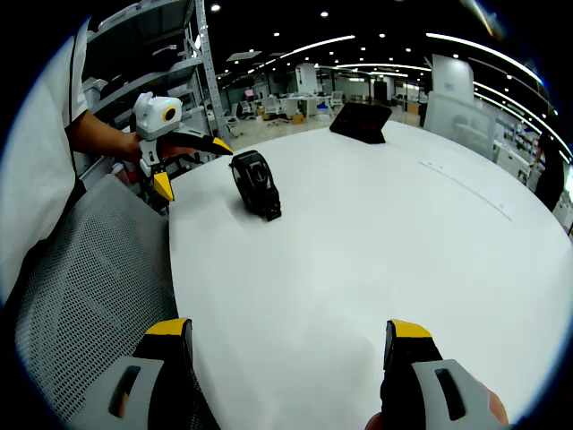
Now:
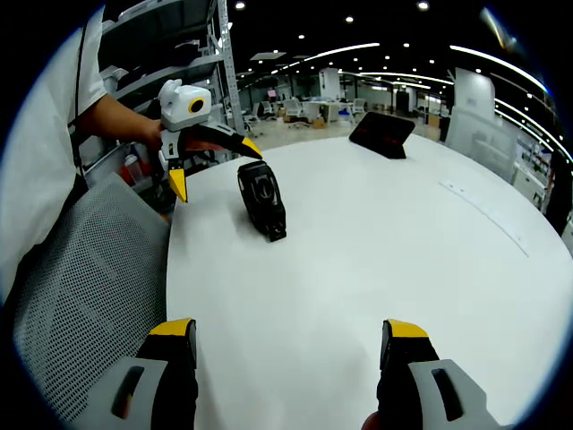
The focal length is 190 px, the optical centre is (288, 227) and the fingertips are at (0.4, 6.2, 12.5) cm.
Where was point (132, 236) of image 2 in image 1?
[133, 234]
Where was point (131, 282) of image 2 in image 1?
[134, 278]
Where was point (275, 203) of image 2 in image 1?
[268, 186]
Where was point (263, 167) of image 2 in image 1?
[255, 155]
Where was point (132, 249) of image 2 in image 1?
[133, 246]
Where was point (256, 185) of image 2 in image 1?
[251, 171]
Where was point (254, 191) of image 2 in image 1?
[250, 176]
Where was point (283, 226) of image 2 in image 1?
[278, 206]
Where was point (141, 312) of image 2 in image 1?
[148, 306]
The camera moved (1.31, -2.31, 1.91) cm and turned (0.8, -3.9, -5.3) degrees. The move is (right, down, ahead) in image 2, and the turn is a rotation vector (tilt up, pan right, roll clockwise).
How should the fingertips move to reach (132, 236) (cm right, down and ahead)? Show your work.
Match in image 1: (133, 234)
Lens distortion: too large to triangulate
Estimated depth ≈ 21.4 cm
Right of the camera ≈ -23.4 cm
Down from the camera ≈ 1.4 cm
Offset = (right, down, depth) - fingertips = (-23.4, 1.4, 21.4) - (0.4, 6.2, 12.5) = (-23.8, -4.8, 8.9) cm
Between the fingers? no
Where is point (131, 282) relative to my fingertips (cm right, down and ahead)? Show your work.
Match in image 1: (134, 278)
Lens distortion: too large to triangulate
Estimated depth ≈ 17.2 cm
Right of the camera ≈ -20.1 cm
Down from the camera ≈ 7.0 cm
Offset = (right, down, depth) - fingertips = (-20.1, 7.0, 17.2) - (0.4, 6.2, 12.5) = (-20.5, 0.8, 4.7) cm
Between the fingers? no
